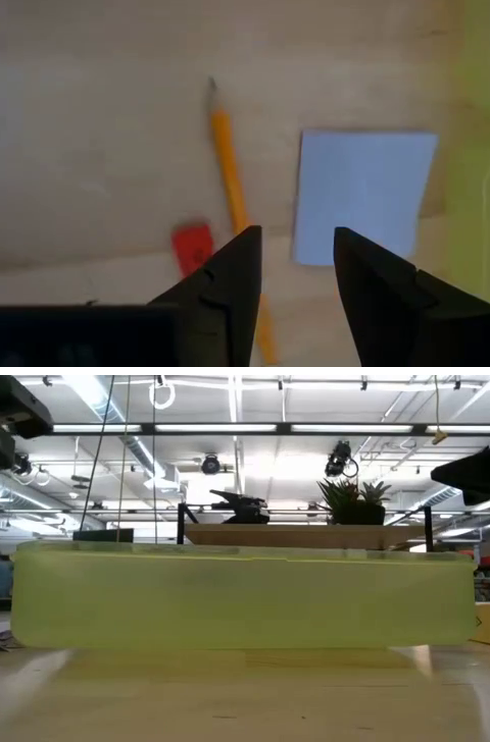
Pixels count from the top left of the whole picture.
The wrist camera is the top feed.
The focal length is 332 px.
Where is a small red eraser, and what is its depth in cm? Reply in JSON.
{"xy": [192, 250], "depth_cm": 16.6}
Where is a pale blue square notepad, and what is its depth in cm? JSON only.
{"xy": [363, 192], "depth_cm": 18.6}
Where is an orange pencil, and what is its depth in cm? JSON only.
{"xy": [233, 189], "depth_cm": 16.4}
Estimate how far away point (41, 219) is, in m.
0.15
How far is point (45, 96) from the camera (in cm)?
13.2
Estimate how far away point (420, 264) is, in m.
0.22
